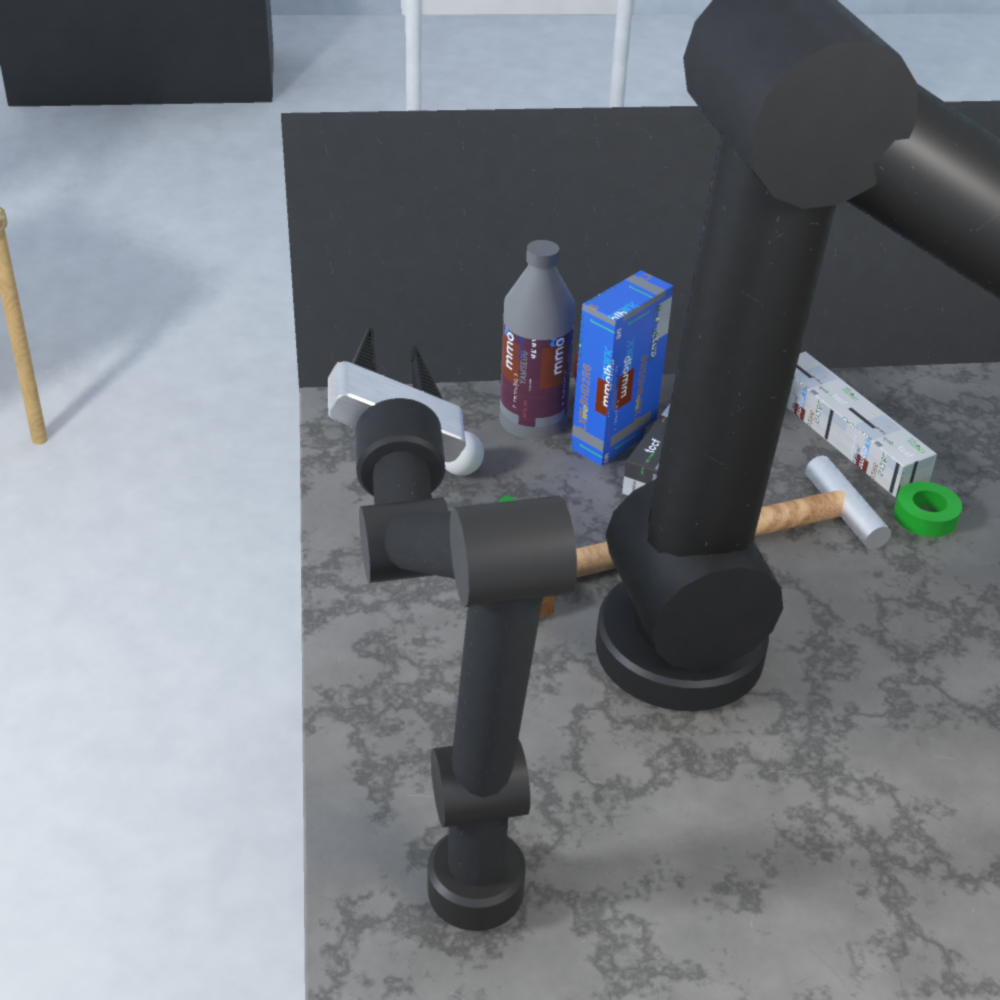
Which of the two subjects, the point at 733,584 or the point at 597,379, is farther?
the point at 597,379

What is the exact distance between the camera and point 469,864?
3.252ft

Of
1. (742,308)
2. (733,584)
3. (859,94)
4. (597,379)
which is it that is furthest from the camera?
(597,379)

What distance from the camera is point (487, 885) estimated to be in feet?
3.303

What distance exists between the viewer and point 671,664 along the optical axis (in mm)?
1152

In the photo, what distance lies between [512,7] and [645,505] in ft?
5.583

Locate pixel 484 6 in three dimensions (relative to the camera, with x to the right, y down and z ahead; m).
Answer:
(-0.028, -0.879, 2.615)

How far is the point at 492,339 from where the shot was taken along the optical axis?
1.851 meters

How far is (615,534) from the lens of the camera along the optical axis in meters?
1.190

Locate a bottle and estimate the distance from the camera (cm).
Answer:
[537, 347], 138.9 cm

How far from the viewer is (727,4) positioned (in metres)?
0.920

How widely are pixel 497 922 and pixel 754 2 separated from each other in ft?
2.063

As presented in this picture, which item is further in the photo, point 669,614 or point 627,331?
point 627,331

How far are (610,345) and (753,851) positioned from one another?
48.4 centimetres

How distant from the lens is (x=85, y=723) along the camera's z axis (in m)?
2.162

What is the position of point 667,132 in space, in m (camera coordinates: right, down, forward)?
(0.193, -0.424, 1.695)

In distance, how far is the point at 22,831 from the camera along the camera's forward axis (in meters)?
2.009

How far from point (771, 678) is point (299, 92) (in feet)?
9.886
